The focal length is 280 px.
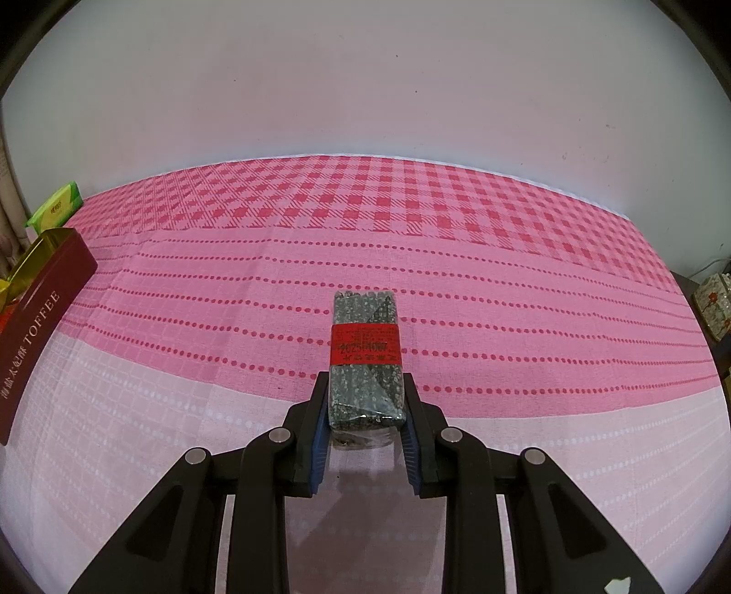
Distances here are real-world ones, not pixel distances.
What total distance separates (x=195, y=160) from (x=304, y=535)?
0.452 m

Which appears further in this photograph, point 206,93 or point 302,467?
point 206,93

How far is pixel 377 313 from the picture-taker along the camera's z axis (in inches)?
4.48

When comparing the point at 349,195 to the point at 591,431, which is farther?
the point at 349,195

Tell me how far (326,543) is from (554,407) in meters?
0.129

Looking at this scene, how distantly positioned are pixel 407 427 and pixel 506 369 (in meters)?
0.078

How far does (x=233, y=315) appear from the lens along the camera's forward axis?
15.5 cm

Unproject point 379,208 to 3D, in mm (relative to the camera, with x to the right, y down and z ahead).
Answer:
(14, -87, 229)

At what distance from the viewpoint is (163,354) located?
0.446 feet

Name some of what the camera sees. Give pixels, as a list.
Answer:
- green box [55, 210]
- red band [366, 357]

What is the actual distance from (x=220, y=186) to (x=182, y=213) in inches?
2.33

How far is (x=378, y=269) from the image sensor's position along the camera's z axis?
18.1 centimetres

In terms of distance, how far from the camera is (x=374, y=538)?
0.281ft

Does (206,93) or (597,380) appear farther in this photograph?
(206,93)

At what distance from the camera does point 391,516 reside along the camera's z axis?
9.2 centimetres

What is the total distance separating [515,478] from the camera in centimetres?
6.1

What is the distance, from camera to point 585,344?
5.65 inches

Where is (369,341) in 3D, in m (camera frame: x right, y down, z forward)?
(0.002, 0.012, 0.106)
